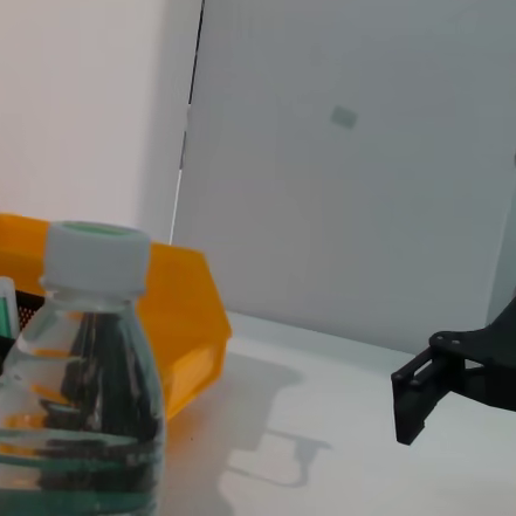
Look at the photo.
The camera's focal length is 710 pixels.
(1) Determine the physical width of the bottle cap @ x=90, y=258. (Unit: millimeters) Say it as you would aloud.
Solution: Twenty-nine millimetres
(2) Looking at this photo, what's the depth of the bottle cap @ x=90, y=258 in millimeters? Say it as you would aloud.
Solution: Two hundred one millimetres
